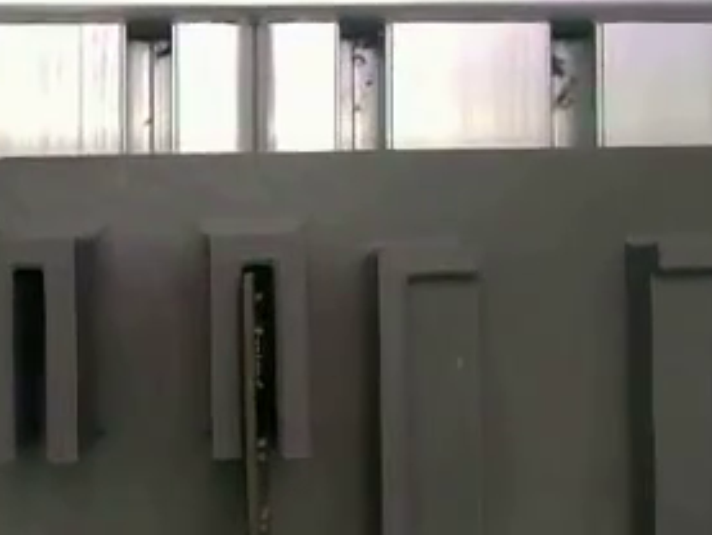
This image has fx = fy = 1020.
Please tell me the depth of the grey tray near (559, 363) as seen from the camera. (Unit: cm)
Estimated at 19.0 cm.
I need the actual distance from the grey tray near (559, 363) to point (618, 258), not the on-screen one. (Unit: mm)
It comes to 22 mm.
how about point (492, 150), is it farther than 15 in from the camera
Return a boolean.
False
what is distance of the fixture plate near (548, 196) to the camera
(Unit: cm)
That's 18.9 cm.
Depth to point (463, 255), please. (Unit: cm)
It's roughly 17.7 cm from the lens.
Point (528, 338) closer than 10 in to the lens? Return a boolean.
True
